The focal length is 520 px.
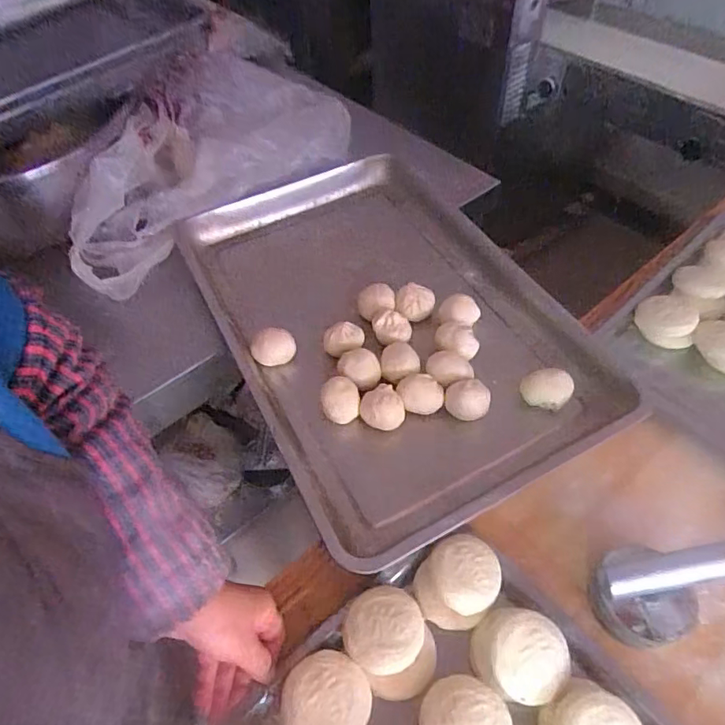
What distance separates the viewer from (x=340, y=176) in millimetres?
838

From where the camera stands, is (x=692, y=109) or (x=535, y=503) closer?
(x=535, y=503)

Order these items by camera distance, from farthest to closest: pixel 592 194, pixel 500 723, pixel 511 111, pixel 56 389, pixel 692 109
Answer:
1. pixel 592 194
2. pixel 511 111
3. pixel 692 109
4. pixel 500 723
5. pixel 56 389

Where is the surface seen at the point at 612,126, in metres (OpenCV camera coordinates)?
(0.672, -0.634, 1.394)

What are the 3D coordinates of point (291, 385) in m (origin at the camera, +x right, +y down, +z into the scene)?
(-0.087, 0.029, 0.644)

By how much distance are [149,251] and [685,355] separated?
738mm

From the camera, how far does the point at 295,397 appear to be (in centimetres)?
63.1

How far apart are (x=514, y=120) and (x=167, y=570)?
1462 millimetres

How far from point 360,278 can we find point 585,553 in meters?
0.477

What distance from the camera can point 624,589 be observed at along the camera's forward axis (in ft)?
1.308

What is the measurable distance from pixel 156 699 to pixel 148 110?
0.762m

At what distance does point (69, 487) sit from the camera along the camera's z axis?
29.4cm

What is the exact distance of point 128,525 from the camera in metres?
0.377

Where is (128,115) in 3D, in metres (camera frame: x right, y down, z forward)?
(-0.346, -0.364, 0.765)

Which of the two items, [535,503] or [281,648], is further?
[535,503]

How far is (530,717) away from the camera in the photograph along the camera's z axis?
1.417 feet

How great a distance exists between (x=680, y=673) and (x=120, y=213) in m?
0.835

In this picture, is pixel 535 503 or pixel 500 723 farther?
pixel 535 503

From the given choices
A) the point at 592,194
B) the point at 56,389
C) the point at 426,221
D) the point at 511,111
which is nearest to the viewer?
the point at 56,389

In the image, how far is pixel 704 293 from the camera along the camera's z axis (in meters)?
0.675

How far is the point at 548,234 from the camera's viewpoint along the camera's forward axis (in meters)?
1.845

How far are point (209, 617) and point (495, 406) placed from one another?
0.383 meters

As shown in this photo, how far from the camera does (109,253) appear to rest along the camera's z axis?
28.97 inches
